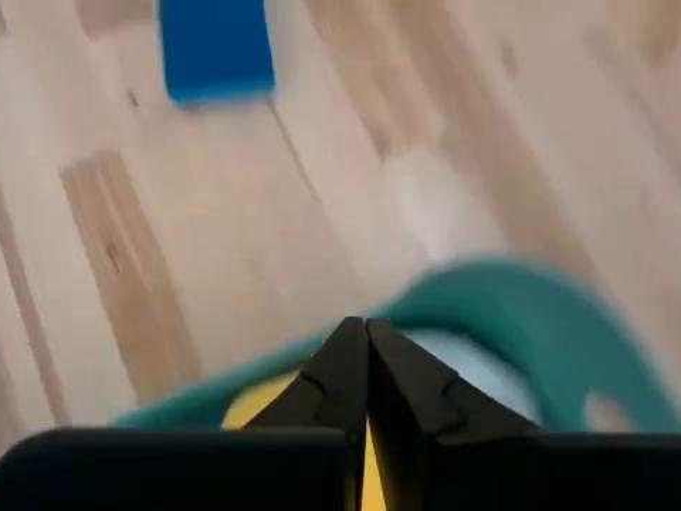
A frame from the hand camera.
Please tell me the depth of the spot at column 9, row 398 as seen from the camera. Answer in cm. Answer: 23.8 cm
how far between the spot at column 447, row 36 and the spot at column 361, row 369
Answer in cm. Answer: 27.4 cm
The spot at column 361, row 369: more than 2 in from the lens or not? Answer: yep
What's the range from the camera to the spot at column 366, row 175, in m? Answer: 0.272 m
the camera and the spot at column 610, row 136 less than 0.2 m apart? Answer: nope
